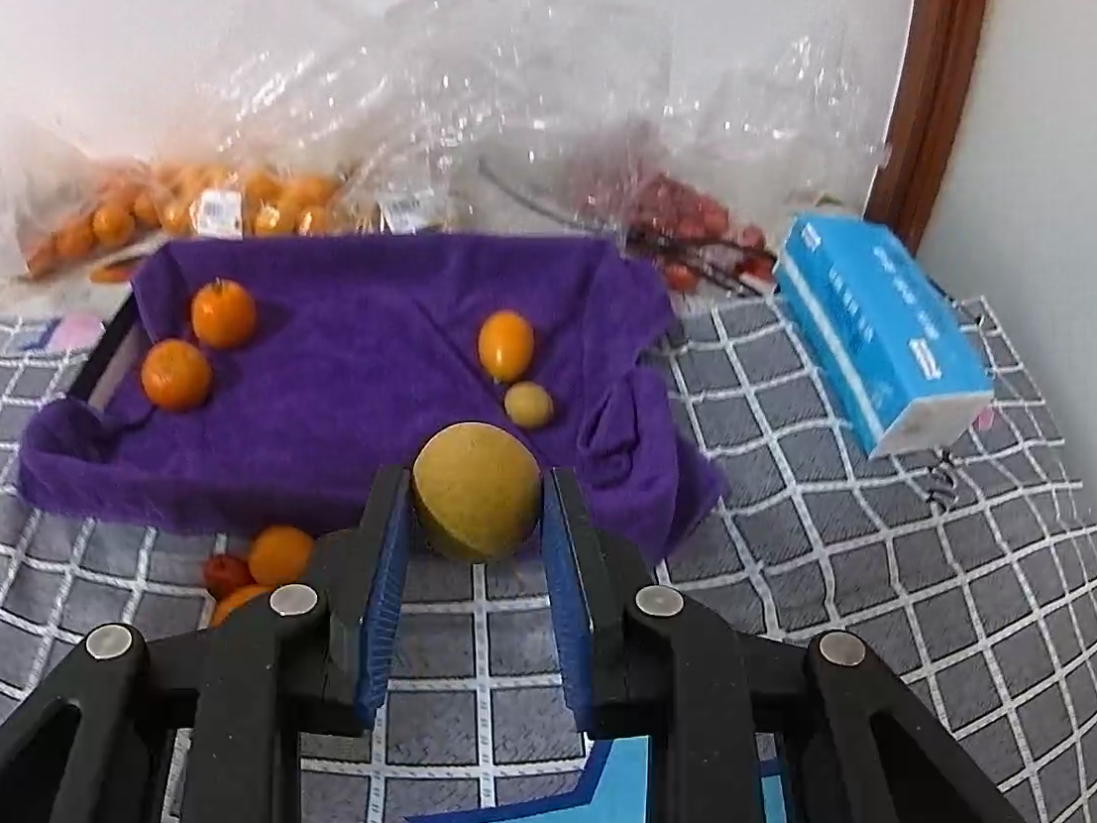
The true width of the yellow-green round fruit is 2 cm.
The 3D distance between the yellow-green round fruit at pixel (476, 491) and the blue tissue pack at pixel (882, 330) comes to 29 cm.
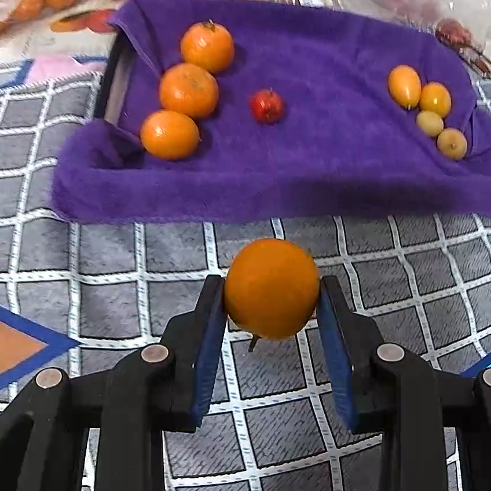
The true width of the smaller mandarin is 3 cm.
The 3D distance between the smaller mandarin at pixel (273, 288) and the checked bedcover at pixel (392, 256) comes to 15 cm.
